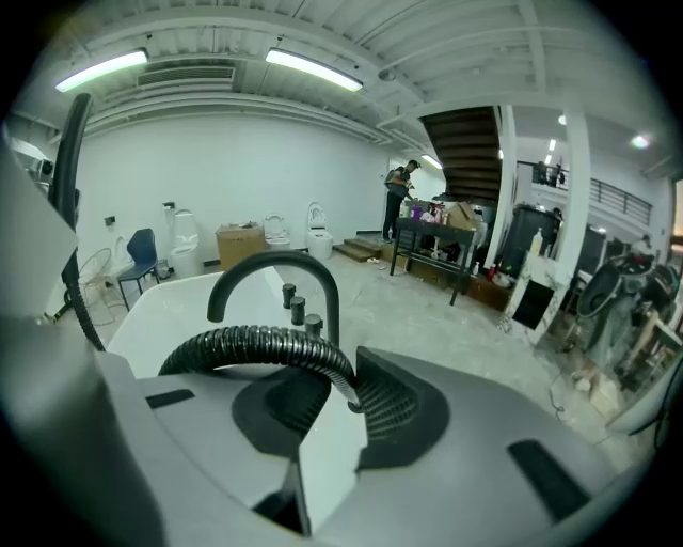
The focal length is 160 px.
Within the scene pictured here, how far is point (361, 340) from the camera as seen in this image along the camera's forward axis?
1159mm

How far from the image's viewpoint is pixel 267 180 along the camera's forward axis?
90.06 inches

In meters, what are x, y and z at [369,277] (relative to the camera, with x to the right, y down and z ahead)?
(0.355, 0.083, 2.260)

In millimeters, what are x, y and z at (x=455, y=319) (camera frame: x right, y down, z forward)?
(1102, 486, 1390)

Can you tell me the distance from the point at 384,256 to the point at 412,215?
39.97 inches

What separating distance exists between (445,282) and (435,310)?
74.8cm

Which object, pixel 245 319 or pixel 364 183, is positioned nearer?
pixel 245 319

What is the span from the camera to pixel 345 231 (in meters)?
3.562

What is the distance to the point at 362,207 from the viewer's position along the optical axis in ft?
11.841

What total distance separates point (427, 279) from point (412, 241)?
2.025ft

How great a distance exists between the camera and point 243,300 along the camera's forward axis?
2.668 feet

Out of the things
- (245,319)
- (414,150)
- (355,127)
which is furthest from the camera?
(414,150)

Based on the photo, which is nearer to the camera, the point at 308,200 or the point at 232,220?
the point at 232,220

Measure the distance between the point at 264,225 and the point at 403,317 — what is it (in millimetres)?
2361

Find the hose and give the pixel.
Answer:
(261,344)

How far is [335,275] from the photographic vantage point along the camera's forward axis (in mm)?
2264

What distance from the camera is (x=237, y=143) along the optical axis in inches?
70.85

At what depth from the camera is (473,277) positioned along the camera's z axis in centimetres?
173.2
